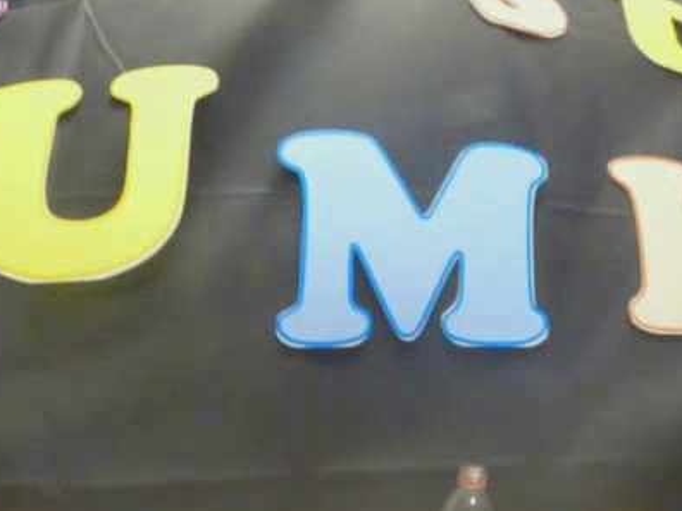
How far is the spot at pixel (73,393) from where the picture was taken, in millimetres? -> 615 millimetres.
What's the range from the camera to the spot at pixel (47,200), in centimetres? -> Its depth is about 64.5 centimetres.
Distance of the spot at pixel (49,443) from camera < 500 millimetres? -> No.
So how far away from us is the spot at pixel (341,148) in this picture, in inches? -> Around 27.6 inches.
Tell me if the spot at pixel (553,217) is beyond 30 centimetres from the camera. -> Yes.
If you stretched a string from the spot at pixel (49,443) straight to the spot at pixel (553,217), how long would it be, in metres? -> That's roughly 0.762 metres.
